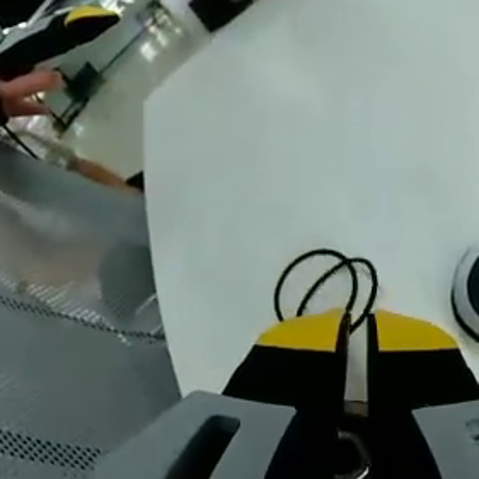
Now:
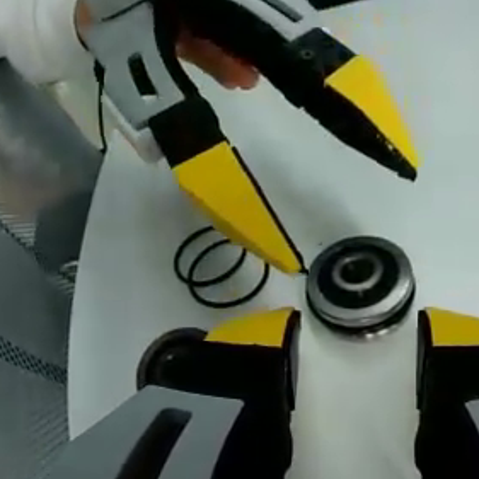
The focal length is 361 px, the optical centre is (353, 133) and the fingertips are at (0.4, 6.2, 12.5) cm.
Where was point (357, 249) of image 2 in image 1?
out of view
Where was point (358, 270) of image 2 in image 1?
out of view
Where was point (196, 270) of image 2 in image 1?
[309, 304]
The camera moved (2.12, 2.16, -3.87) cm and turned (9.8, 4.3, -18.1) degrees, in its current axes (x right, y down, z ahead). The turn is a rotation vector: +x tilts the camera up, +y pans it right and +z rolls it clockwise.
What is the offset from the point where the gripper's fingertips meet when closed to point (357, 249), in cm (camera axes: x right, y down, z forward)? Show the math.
Same point in image 1: out of view, so can't triangulate
Depth: about 14.0 cm
Right of the camera: about 0.1 cm
Down from the camera: about 4.7 cm
From the fingertips = (right, down, depth) - fingertips = (0.1, 4.7, 14.0) - (0.4, 6.2, 12.5) = (-0.3, -1.5, 1.5) cm
Would the fingertips close on that exact spot? maybe
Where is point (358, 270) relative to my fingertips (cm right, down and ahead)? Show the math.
Same point in image 1: out of view, so can't triangulate
Depth: about 13.1 cm
Right of the camera: about 0.2 cm
Down from the camera: about 5.2 cm
From the fingertips = (right, down, depth) - fingertips = (0.2, 5.2, 13.1) - (0.4, 6.2, 12.5) = (-0.2, -1.0, 0.6) cm
Would the fingertips close on that exact spot? maybe
